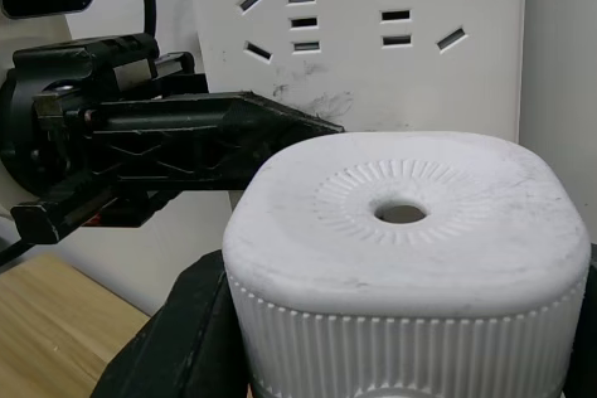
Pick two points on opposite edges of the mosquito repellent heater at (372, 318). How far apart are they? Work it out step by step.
Actual size ≈ 4.9 cm
Edge pixels: (238, 318), (578, 318)
Size in the image = 578 − 238 = 340 px
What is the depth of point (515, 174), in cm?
8.8
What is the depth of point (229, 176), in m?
0.13
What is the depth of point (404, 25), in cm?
12.5
